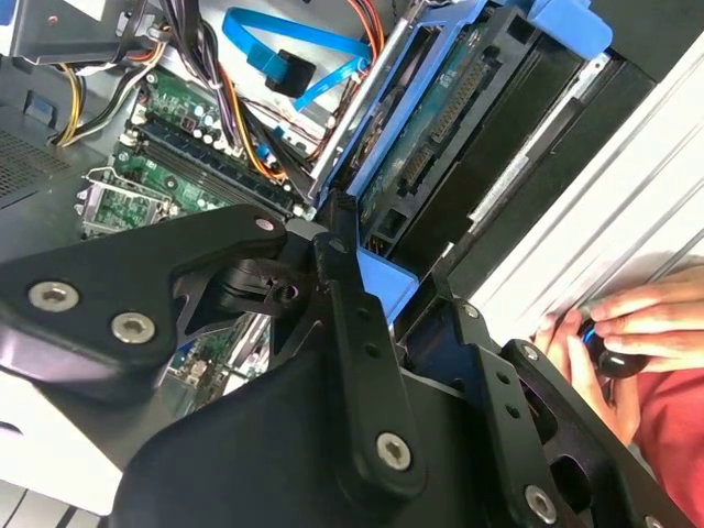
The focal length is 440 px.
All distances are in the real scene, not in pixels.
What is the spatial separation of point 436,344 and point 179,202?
1.075ft

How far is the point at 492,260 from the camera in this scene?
22.1cm

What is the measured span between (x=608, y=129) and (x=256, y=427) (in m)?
0.197

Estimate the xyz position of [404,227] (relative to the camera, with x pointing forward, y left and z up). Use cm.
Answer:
(13.9, -1.7, 1.1)

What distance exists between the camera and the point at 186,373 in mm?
436

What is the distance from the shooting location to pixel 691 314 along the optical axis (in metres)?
0.354

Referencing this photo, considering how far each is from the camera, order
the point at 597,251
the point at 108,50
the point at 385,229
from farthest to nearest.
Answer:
the point at 597,251 > the point at 108,50 > the point at 385,229

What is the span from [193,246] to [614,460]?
0.095m

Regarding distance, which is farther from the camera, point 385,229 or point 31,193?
point 31,193

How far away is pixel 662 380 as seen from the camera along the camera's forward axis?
59.0 centimetres

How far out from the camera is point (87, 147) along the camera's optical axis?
0.375m

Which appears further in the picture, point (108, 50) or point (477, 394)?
point (108, 50)

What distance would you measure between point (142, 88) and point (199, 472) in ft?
1.168

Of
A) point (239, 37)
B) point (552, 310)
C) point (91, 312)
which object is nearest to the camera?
point (91, 312)

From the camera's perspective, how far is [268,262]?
0.106m

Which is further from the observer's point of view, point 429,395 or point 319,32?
point 319,32

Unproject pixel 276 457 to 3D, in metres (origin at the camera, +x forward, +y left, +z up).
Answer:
(0.062, 0.010, -0.028)

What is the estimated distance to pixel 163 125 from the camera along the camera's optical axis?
34.6cm

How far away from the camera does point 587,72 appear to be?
18.6cm

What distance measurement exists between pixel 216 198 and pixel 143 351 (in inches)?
13.24

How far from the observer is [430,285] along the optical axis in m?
0.135

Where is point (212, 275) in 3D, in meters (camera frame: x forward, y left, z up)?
(0.093, 0.029, -0.003)
